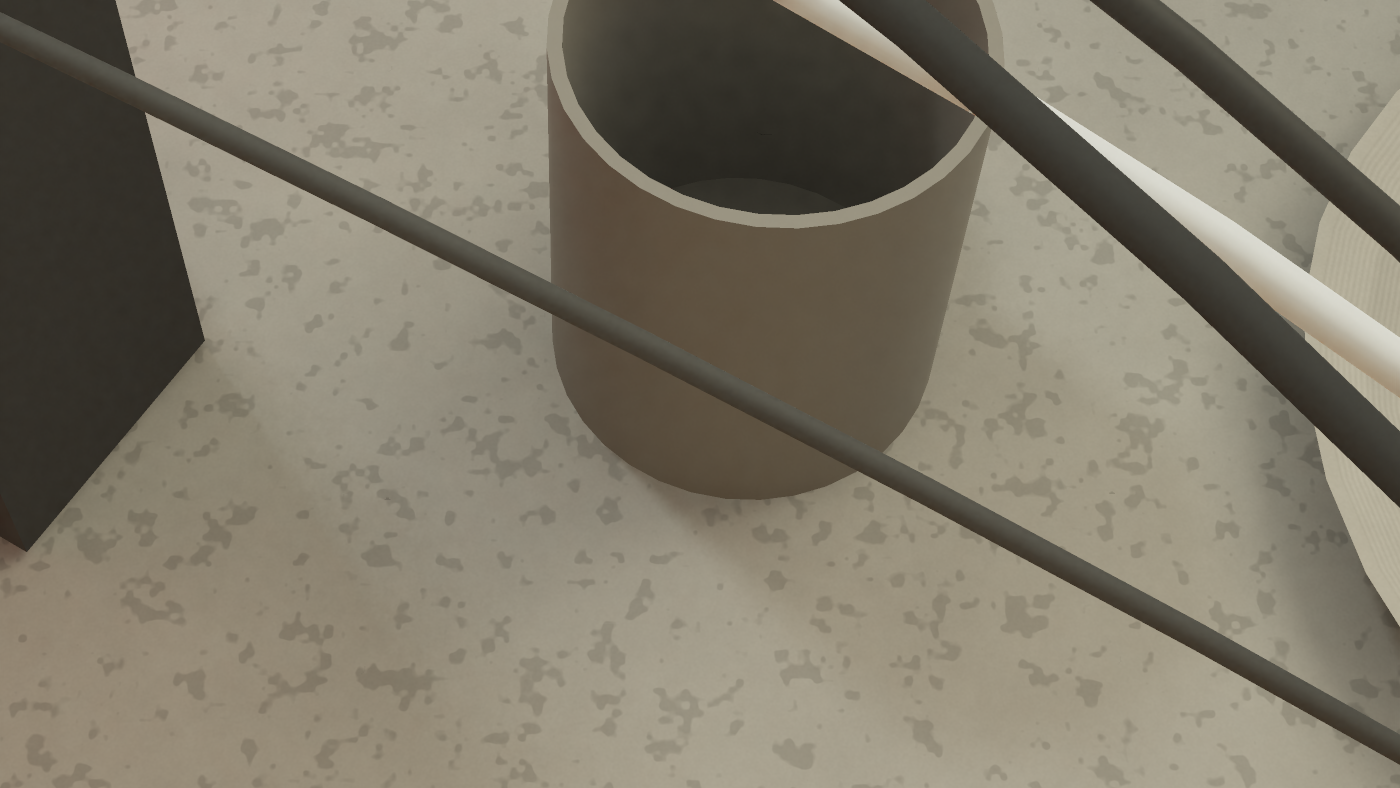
Q1. So how far away from us is point [273, 501] in this picture?
Options: 54 millimetres | 511 millimetres | 115 millimetres | 242 millimetres
A1. 511 millimetres

Q2. How much is the distance from point [273, 501] to point [749, 141]?
Options: 68 millimetres | 140 millimetres
A2. 140 millimetres

Q3. how far away is point [788, 329] from the camera in this shot
Options: 975 millimetres | 455 millimetres
A3. 455 millimetres

Q4. What is the distance between the camera and point [697, 232]?
Options: 99 millimetres | 431 millimetres | 207 millimetres
A4. 431 millimetres

Q5. Please compare point [749, 141] and point [966, 13] and say which is nearer to the camera.
Options: point [966, 13] | point [749, 141]
A5. point [966, 13]

